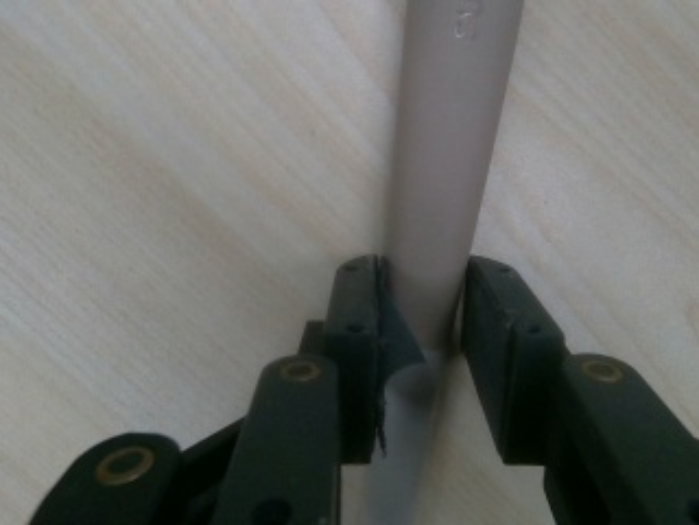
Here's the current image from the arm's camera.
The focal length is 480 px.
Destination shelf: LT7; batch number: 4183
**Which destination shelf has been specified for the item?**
The specified destination shelf is LT7.

**Looking at this photo, is the surface at (597,379) farther from the camera than the surface at (3,401)? Answer in JSON.**
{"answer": false}

**What is the depth value of the surface at (352,331)? (Unit: m) Answer in JSON.**
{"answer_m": 0.073}

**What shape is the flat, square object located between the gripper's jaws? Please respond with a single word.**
Cylindrical

**How far into the scene is the pale handle near (444,143), counting from the camera? (Unit: m) Answer in JSON.**
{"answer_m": 0.085}

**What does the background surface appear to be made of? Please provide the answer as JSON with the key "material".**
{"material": "wood or a wood-effect laminate"}

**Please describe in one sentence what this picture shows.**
The picture shows a pale, rounded rod with small raised or engraved markings, positioned between the black jaws of a gripper above a light surface with a wood-grain pattern.

